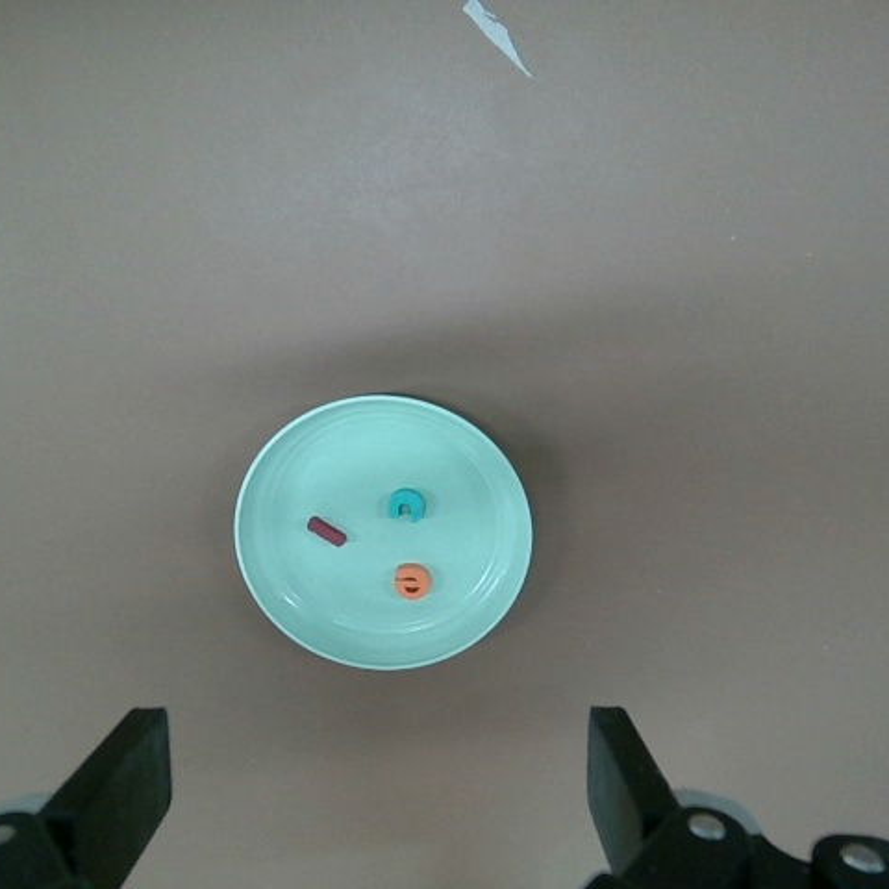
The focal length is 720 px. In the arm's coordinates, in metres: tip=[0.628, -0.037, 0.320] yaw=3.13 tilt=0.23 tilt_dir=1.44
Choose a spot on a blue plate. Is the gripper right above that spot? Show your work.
Blue plate: at (336, 463)
Going straight down, the gripper lands at: (422, 401)
Gap right in the image ≈ -0.059 m
Gap up in the image ≈ -0.046 m
Image right, in the arm's axes = (cos(yaw), sin(yaw)) = (cos(3.13), sin(3.13)) = (-1.000, 0.012)
Image up, in the arm's axes = (-sin(yaw), cos(yaw)) = (-0.012, -1.000)
Move = gap right × image right + gap up × image up = -0.059 × (-1.000, 0.012) + (-0.046) × (-0.012, -1.000) = (0.060, 0.045) m
Target = tip + move = (0.628, -0.037) + (0.060, 0.045) = (0.688, 0.008) m
Length of the move = √(0.060² + 0.045²) = 0.075 m
Lined up (within 0.02 m)? 0.075 ≥ 0.02, so no
